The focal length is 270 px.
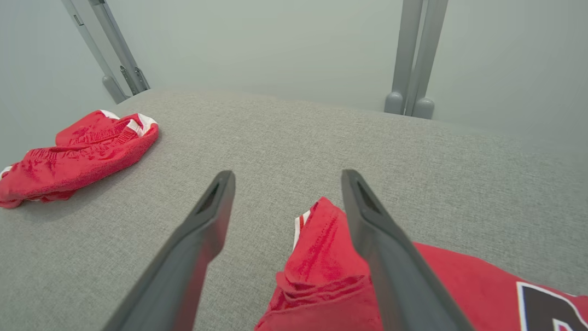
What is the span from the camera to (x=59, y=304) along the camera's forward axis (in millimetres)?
239

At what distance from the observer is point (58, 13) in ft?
2.671

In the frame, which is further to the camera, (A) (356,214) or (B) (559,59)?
(B) (559,59)

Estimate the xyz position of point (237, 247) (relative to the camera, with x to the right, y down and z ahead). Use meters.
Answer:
(-0.053, 0.076, 0.252)

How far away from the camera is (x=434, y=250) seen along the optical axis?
20.0 centimetres

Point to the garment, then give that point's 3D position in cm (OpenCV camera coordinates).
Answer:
(327, 288), at (2.0, 7.4, 16.8)

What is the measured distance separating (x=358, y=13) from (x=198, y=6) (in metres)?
0.468

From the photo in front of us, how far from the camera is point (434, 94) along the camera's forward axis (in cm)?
62.7

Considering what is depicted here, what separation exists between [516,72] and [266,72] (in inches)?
23.30

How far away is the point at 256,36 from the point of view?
29.07 inches

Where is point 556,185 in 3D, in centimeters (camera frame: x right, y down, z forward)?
(25.8, 1.9, 27.3)

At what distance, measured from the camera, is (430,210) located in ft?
0.854

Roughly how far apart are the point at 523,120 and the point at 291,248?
0.607m

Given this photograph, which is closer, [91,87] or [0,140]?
[0,140]

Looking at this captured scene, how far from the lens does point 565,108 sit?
527 mm

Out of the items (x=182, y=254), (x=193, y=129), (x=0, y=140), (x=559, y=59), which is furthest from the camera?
(x=0, y=140)

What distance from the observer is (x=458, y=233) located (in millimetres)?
241

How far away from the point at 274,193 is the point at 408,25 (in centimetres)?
49.1
